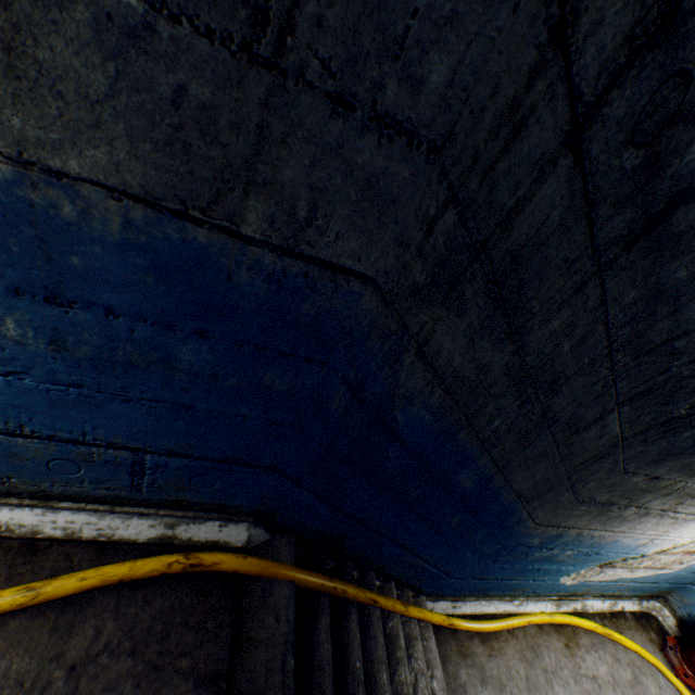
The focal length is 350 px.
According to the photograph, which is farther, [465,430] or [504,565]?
[504,565]

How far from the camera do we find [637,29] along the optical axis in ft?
2.05

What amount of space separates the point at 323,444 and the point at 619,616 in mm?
4742

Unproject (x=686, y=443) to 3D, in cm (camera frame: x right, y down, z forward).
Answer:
(151, 43, 155)

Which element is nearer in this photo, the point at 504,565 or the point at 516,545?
the point at 516,545

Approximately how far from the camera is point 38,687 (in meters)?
1.22

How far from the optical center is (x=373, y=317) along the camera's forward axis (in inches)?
40.6

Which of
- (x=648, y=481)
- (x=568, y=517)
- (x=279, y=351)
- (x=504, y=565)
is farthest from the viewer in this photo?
(x=504, y=565)

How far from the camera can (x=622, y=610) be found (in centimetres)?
390

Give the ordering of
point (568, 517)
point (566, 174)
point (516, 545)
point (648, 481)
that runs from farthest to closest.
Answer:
point (516, 545)
point (568, 517)
point (648, 481)
point (566, 174)

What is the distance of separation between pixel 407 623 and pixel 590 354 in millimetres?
2528

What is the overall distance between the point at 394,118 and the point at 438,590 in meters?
3.45

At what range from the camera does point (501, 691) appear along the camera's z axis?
9.44ft

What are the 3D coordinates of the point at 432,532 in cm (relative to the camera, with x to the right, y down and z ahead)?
(52, 114, 213)

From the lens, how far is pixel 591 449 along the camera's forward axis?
1.66 meters

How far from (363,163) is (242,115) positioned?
26cm

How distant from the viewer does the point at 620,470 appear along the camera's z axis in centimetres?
182

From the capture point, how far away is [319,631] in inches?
70.2

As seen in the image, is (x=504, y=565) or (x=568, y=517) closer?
(x=568, y=517)

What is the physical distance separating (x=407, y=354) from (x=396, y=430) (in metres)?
0.41

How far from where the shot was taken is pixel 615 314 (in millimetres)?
1090

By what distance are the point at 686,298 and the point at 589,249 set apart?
36cm

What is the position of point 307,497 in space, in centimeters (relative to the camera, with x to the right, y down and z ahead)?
(-19, 73, 169)
